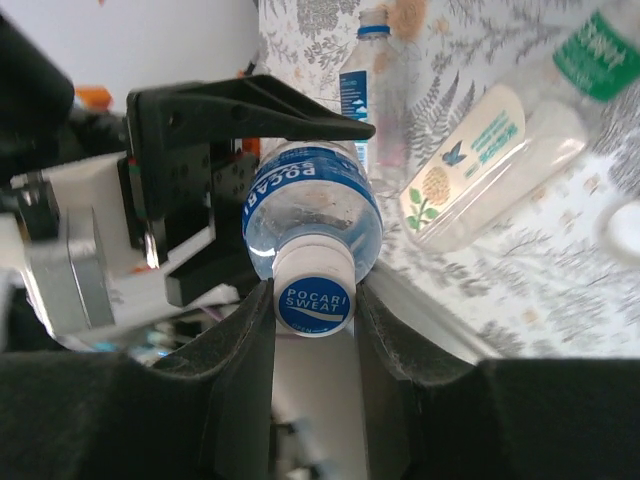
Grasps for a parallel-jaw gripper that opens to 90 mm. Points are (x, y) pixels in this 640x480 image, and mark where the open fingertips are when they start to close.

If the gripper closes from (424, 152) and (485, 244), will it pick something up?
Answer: Yes

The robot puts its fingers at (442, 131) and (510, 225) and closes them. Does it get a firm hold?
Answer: Yes

